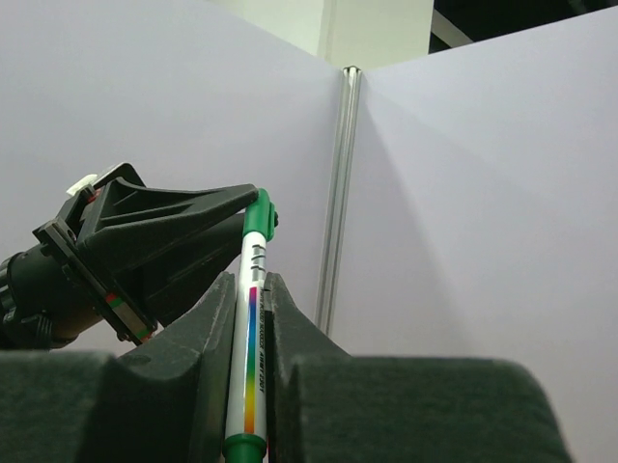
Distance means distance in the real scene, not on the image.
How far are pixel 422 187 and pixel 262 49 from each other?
0.397 m

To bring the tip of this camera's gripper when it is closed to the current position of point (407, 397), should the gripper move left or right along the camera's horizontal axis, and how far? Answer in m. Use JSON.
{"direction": "right", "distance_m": 0.028}

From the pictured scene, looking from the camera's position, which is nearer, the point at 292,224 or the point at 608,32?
the point at 608,32

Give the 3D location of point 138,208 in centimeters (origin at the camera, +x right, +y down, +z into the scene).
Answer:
(-9.4, -1.2, 22.0)

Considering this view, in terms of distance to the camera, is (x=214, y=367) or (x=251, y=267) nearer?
(x=214, y=367)

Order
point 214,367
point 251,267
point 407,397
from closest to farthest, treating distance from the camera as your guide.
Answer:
point 407,397 → point 214,367 → point 251,267

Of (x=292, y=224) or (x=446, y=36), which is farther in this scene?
(x=446, y=36)

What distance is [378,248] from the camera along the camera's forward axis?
0.862m

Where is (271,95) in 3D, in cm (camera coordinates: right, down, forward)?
(-7.3, -26.2, 79.7)

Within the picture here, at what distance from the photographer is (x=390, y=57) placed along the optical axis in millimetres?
1133

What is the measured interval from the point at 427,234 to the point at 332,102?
35.3cm

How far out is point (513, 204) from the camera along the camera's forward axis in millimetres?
689

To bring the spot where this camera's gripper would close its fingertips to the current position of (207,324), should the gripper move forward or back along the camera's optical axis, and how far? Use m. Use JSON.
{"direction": "back", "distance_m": 0.054}

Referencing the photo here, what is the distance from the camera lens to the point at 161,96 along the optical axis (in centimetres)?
64.6

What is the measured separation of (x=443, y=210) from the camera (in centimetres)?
76.9

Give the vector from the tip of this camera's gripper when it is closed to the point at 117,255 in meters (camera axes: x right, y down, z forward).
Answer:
(-0.066, -0.008, 0.032)

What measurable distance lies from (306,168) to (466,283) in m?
0.377

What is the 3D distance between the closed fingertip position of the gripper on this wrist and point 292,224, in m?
0.709

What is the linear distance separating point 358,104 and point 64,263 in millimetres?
816

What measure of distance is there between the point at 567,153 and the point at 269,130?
1.593 ft

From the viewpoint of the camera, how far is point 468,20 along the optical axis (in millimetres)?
2969

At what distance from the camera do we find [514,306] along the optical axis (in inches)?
26.87

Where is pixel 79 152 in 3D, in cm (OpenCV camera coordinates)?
(-33.2, -11.4, 57.0)

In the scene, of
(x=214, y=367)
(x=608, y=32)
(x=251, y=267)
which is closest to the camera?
(x=214, y=367)

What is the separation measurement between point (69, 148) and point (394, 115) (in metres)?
0.598

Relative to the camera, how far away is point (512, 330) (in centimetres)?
68.3

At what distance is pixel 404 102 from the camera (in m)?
0.834
